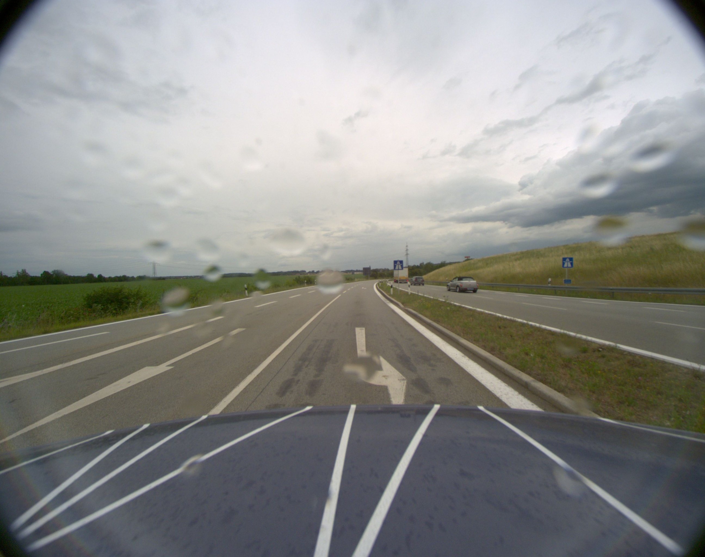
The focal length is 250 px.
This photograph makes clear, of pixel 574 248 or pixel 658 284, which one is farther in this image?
pixel 574 248

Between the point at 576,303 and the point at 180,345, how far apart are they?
746 inches

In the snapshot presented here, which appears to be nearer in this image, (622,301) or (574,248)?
(622,301)

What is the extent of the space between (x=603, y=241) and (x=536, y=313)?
45.3 meters

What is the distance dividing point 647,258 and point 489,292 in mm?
16068

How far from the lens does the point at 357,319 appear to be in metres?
9.43

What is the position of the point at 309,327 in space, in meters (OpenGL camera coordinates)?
(-1.47, -1.51, -8.17)

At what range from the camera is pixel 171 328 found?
8369mm

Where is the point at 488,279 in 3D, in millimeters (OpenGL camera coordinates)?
(19550, 221, -35880)

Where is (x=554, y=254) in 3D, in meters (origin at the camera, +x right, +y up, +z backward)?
(33.56, 4.48, -41.50)

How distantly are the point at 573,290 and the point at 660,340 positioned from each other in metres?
14.6

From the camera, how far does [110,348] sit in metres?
5.94

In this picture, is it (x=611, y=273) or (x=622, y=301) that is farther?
(x=611, y=273)

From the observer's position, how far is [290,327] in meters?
8.16

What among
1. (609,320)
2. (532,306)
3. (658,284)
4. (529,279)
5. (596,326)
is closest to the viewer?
(596,326)

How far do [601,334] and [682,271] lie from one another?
771 inches

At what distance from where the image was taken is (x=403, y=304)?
528 inches

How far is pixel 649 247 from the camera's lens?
91.5 ft

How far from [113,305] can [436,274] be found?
2201 inches

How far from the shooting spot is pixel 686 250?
23.9 metres

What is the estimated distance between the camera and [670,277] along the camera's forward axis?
17.3 metres

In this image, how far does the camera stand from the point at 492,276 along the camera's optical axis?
35.6m

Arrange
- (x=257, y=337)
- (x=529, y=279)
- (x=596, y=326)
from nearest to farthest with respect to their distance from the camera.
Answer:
(x=257, y=337) → (x=596, y=326) → (x=529, y=279)
